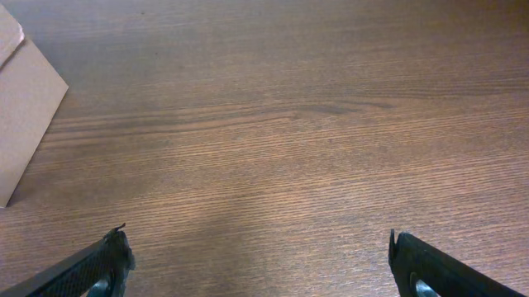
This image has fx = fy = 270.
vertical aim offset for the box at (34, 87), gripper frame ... 0.9 in up
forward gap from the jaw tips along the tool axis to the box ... 6.3 in
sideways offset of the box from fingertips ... 7.9 in left
